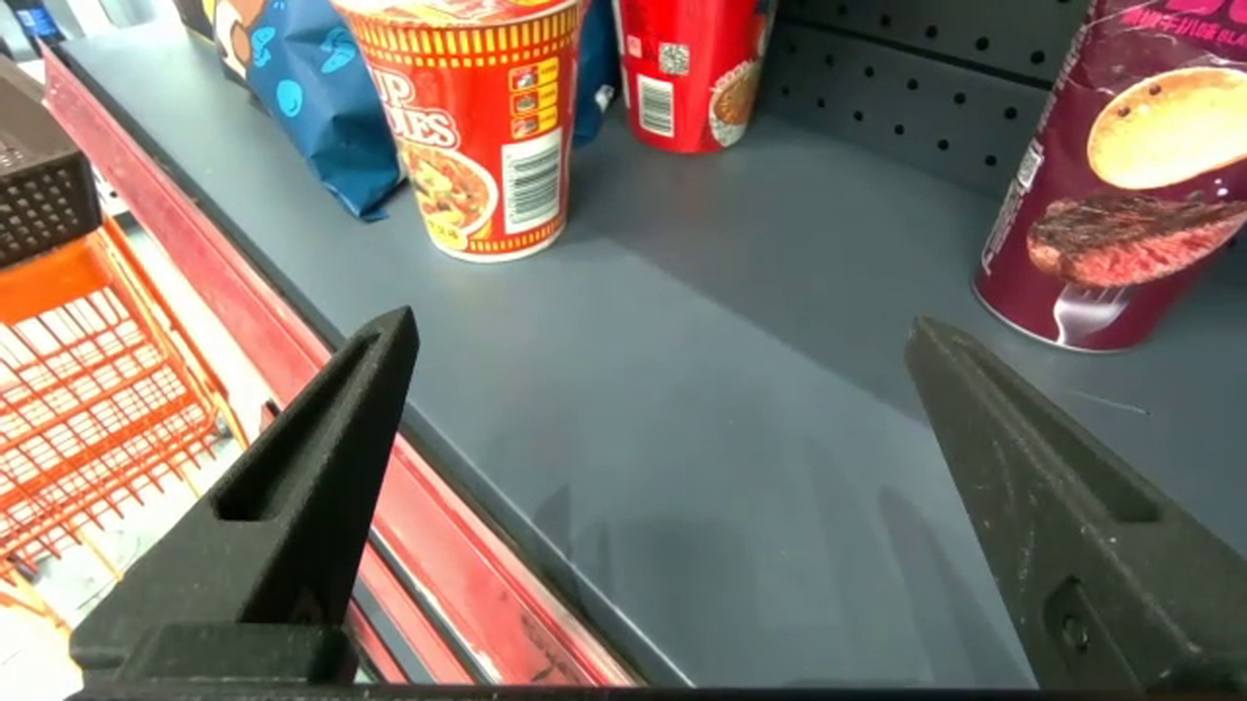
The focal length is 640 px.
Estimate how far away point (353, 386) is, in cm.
9.6
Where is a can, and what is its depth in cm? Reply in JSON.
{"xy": [690, 39], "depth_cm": 30.6}
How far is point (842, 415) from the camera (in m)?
0.215
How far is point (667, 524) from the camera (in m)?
0.188
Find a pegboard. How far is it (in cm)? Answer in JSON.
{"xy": [1006, 36], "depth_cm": 28.6}
